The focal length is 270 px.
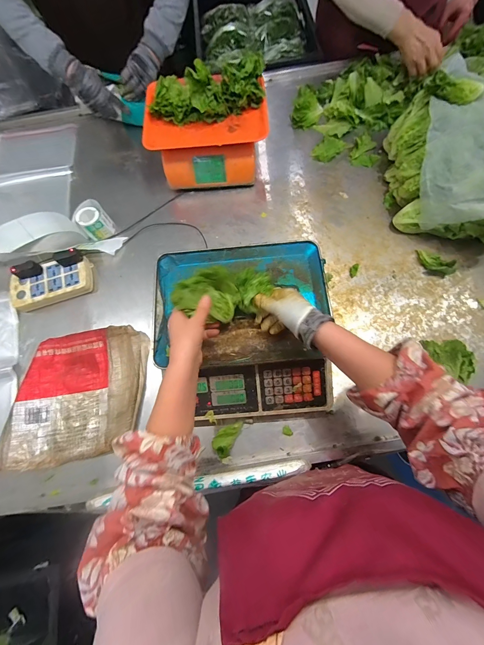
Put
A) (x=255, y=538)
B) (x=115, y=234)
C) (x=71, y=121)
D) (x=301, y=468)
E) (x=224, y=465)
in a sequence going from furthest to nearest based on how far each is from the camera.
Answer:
1. (x=71, y=121)
2. (x=115, y=234)
3. (x=224, y=465)
4. (x=301, y=468)
5. (x=255, y=538)

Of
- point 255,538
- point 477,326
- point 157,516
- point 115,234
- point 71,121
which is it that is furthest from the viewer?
point 71,121

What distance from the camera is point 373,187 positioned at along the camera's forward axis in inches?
27.59

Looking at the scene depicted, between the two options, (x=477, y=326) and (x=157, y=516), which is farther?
(x=477, y=326)

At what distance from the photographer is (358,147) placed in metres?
0.72

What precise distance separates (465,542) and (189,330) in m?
0.35

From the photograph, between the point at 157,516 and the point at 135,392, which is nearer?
the point at 157,516

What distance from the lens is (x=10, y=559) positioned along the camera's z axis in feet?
1.85

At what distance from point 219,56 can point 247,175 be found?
1.770 feet

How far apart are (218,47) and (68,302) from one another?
38.14 inches

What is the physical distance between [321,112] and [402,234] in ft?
1.44

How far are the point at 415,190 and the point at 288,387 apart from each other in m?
0.52

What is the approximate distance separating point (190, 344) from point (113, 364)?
293mm

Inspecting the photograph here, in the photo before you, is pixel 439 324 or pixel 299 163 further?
pixel 299 163

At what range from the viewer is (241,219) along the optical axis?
2.267ft

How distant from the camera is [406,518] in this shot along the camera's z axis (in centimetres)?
22.4

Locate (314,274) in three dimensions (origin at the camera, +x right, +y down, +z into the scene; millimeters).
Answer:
(141, -93, 526)

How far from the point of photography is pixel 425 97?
1.979 feet

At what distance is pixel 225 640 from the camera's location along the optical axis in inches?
6.91

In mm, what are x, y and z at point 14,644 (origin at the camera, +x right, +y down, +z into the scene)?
(-482, 681, 571)

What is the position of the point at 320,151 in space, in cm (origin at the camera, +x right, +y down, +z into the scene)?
(21.0, -46.1, 72.5)

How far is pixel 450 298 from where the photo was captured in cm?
59.9

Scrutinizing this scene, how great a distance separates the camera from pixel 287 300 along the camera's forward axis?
41.4 cm
